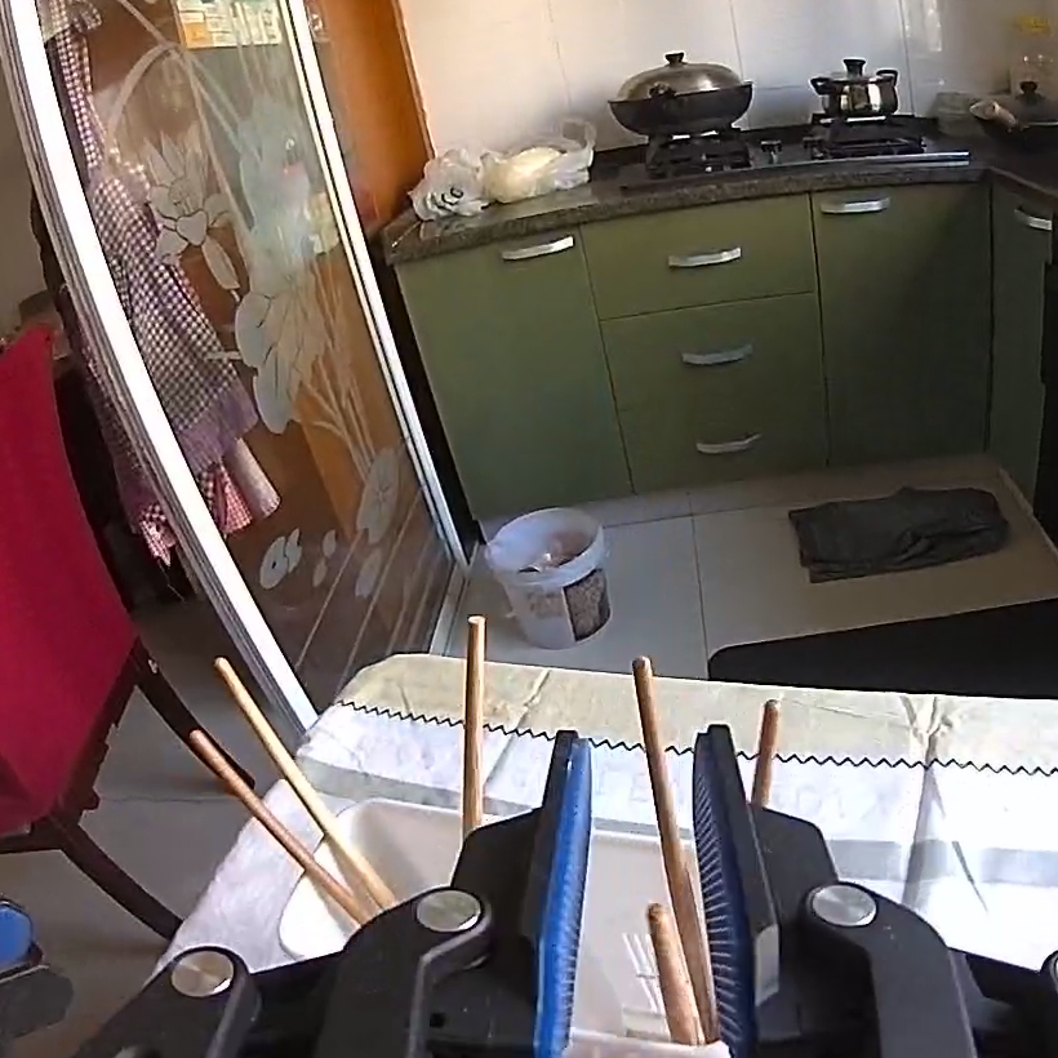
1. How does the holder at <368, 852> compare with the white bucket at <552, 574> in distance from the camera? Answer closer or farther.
Closer.
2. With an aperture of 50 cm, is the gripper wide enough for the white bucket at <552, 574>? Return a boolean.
True
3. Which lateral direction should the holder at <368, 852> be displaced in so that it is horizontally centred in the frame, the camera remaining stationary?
Right.
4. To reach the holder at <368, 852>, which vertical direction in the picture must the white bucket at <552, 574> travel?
Down.
